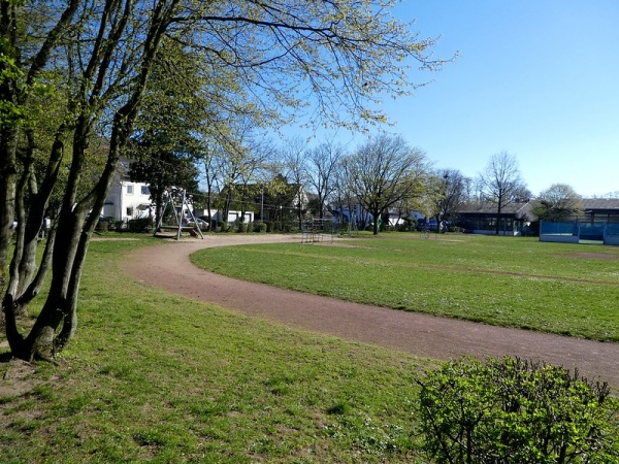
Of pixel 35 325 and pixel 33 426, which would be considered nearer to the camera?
pixel 33 426

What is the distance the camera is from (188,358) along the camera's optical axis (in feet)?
18.9

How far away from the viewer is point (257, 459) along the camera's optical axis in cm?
335

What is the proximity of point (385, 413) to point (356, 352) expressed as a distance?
229 cm

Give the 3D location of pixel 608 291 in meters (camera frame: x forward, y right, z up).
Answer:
(13.59, 9.73, -1.93)

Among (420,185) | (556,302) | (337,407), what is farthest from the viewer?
(420,185)

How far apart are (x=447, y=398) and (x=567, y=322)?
8615mm

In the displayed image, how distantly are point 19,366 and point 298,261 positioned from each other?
622 inches

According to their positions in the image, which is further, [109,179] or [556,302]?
[556,302]

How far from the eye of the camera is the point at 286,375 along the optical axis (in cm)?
527

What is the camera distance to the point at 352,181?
62.1m

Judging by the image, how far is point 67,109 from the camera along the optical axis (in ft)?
17.0

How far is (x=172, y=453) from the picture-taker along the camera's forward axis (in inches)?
132

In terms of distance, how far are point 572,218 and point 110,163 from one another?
89059 millimetres

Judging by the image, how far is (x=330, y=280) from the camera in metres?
14.4

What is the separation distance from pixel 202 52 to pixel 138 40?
904 millimetres

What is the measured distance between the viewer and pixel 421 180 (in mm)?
58562

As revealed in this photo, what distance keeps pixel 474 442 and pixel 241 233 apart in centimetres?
4843

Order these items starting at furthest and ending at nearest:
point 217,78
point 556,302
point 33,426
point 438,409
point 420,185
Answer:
1. point 420,185
2. point 556,302
3. point 217,78
4. point 33,426
5. point 438,409

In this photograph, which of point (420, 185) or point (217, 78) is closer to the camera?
point (217, 78)

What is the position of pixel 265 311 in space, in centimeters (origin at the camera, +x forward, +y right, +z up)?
(976, -103, -187)

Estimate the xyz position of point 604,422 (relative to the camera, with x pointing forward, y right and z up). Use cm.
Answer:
(193, 136, -88)

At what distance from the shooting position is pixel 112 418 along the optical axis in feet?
12.8
